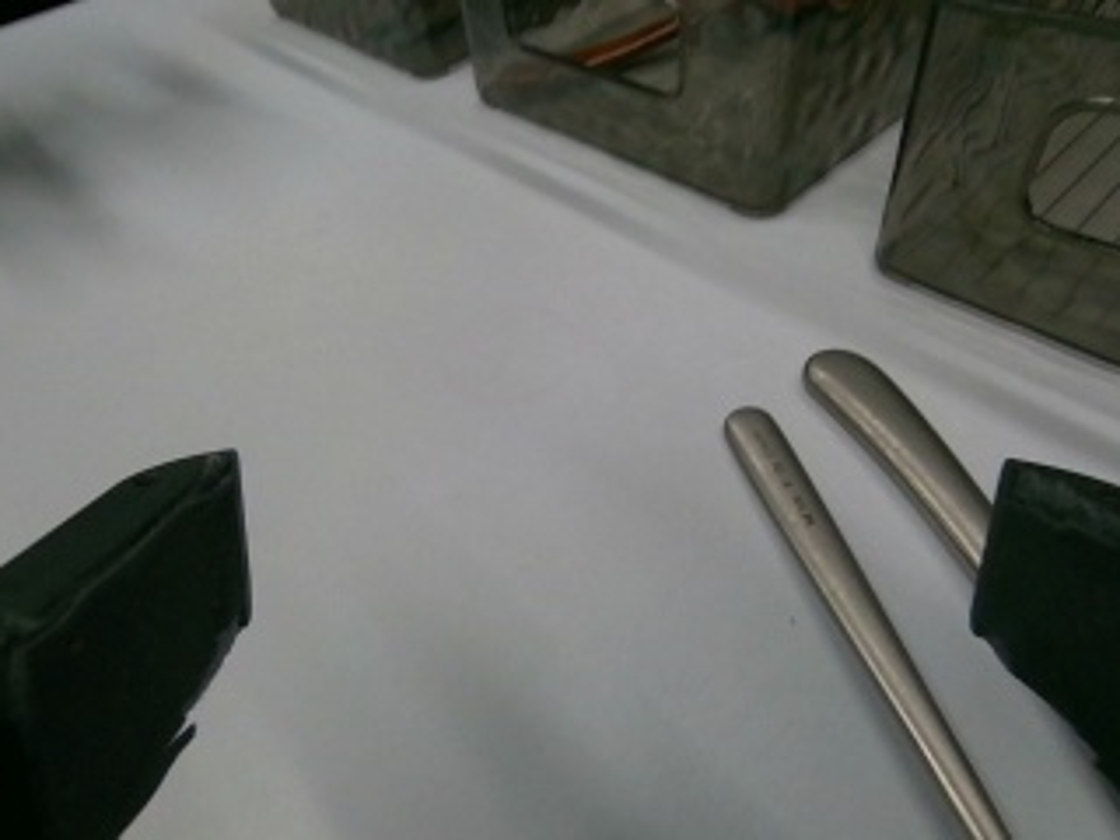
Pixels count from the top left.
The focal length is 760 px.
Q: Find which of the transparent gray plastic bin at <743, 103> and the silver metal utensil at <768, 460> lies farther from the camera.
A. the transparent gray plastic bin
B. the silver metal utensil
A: A
